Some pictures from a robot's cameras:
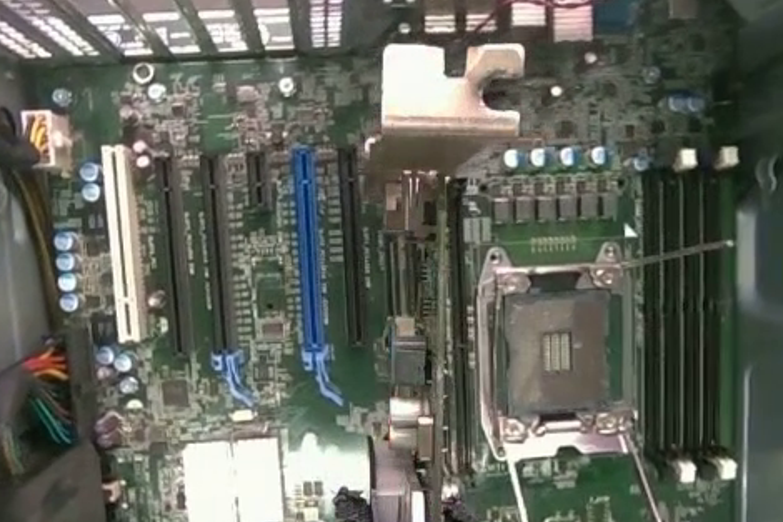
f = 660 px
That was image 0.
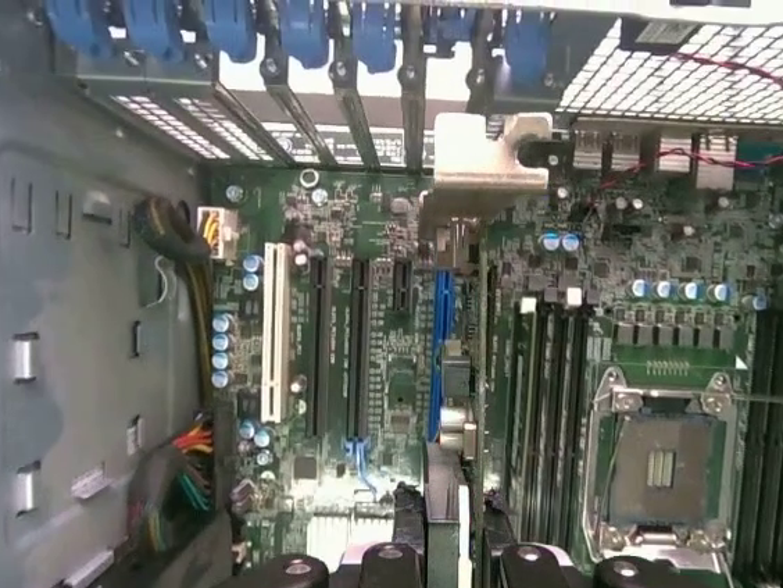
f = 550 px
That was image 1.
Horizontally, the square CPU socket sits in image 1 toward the right.
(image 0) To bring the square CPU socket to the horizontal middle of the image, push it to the left.
